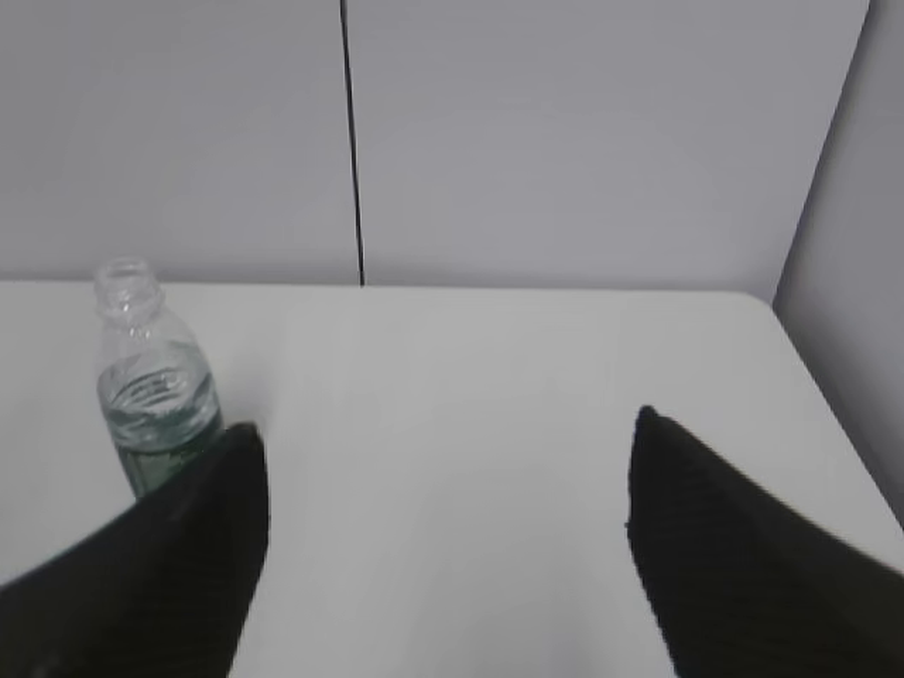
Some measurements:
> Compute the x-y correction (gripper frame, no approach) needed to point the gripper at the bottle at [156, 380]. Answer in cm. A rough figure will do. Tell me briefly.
You'd move 15 cm to the left and 11 cm down.
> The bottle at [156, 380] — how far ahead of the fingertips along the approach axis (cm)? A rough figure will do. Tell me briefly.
Approximately 23 cm.
